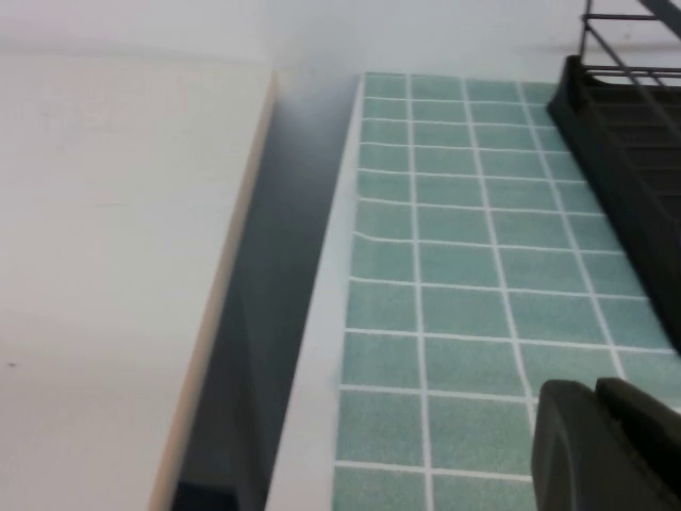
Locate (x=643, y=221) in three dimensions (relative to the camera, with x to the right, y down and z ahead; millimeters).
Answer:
(182, -24, 395)

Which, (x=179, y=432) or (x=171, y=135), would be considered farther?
(x=171, y=135)

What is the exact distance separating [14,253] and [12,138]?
15.8 centimetres

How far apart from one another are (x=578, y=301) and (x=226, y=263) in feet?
0.713

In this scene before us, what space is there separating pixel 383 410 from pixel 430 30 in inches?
16.12

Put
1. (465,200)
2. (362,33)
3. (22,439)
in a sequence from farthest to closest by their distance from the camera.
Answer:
(362,33) > (465,200) > (22,439)

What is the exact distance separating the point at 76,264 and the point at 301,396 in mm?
176

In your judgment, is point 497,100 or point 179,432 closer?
point 179,432

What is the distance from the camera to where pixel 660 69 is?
0.578 meters

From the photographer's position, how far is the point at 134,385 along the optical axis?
1.073 ft

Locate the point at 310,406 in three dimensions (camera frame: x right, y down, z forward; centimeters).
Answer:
(-1.6, 7.1, 31.7)

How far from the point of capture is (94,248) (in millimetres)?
412

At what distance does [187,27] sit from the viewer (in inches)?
24.68

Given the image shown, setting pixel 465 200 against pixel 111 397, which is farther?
pixel 465 200

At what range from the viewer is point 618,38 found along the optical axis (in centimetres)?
57.3

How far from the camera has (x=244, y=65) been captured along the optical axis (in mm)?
644

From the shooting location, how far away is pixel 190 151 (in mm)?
512

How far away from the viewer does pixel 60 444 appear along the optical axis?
0.979ft

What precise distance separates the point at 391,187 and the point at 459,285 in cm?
11.3

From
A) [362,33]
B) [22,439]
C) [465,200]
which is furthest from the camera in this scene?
[362,33]

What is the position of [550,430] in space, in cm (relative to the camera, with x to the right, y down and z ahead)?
(3.4, 2.8, 10.7)

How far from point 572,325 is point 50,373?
0.279 metres

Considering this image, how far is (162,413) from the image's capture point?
31.4 cm
